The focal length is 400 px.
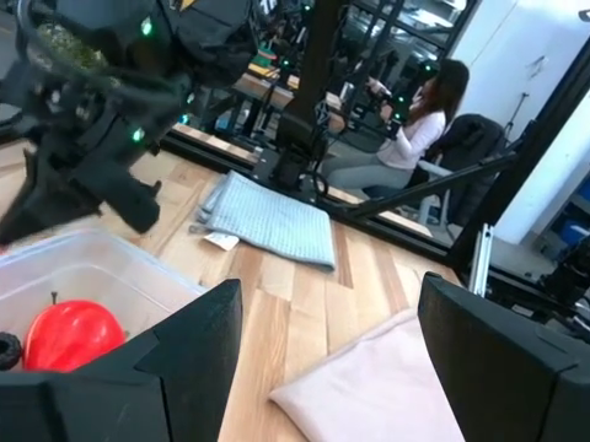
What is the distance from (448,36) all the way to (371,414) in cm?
496.6

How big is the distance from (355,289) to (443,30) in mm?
4772

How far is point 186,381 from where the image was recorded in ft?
0.216

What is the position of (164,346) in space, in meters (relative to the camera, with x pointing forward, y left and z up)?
(0.067, 0.022, -0.021)

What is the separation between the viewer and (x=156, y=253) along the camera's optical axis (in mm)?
430

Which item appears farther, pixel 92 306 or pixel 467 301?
pixel 92 306

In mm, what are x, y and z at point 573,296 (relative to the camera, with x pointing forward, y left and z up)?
(801, -564, -153)

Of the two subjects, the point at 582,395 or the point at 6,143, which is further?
the point at 6,143

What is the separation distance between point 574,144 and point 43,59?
15.706 ft

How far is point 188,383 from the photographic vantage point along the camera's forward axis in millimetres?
67

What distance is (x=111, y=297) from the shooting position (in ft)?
0.957

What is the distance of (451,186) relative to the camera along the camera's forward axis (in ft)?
2.317

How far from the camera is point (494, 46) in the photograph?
14.264 feet

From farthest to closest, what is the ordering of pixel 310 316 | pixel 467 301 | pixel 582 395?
pixel 310 316 > pixel 467 301 > pixel 582 395

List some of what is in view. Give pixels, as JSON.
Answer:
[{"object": "person", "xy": [417, 117]}]

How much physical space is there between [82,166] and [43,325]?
0.106m

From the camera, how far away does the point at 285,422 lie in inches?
12.28

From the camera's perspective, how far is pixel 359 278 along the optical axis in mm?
581
